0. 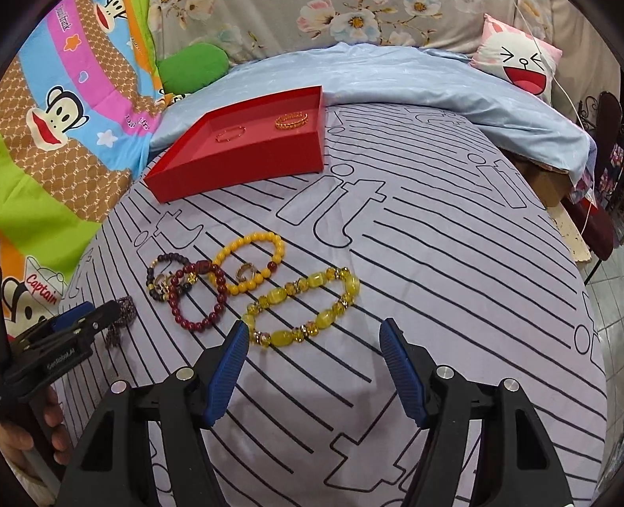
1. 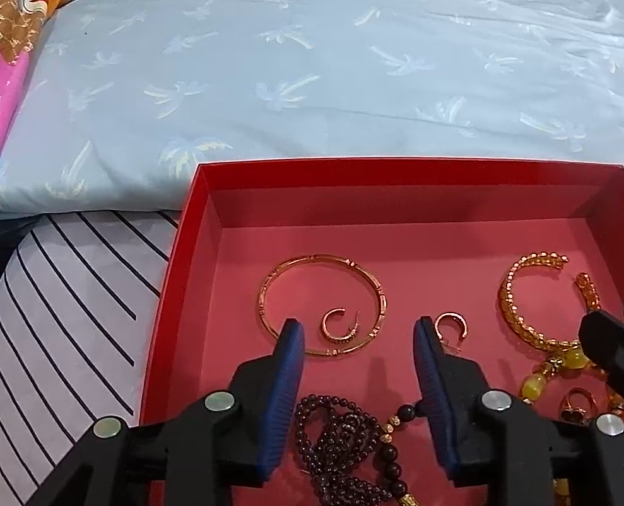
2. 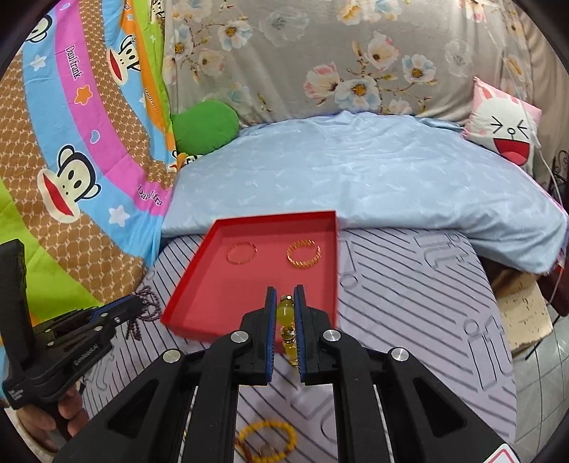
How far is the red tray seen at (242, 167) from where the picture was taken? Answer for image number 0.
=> 258 mm.
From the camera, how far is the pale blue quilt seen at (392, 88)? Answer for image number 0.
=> 368 mm.
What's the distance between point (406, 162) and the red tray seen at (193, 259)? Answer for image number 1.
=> 109 mm.
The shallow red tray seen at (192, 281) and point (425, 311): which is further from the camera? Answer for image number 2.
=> The shallow red tray seen at (192, 281).
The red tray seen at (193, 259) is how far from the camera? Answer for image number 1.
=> 172 mm.
